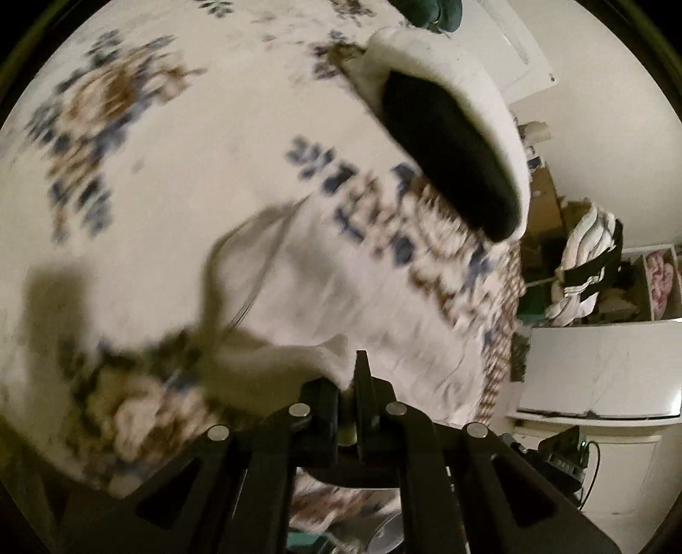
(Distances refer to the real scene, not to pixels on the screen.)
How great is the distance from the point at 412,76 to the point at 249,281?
0.331 metres

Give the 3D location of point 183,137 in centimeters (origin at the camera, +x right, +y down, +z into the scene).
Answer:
(-14.3, -13.7, 17.3)

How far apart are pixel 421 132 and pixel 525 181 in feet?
0.744

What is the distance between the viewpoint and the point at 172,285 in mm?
174

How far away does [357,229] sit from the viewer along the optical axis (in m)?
0.290

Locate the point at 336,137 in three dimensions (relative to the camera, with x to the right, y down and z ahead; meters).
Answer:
(-0.007, -0.184, 0.277)

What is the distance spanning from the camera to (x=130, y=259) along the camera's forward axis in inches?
5.90

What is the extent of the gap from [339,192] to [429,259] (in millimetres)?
161

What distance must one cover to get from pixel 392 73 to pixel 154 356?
1.434ft

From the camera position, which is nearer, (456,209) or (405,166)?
(405,166)

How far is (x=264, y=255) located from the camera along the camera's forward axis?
208 millimetres

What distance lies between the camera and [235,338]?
0.193 meters

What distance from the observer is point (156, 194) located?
16.3 cm

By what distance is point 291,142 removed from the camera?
0.797ft

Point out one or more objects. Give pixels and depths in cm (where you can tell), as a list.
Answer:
- floral blanket (128, 141)
- black-and-white cushion (452, 145): 30.3 cm

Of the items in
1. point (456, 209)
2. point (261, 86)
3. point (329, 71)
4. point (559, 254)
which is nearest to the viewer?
point (261, 86)

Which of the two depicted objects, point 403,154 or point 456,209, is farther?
point 456,209

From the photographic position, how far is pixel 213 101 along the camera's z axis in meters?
0.187
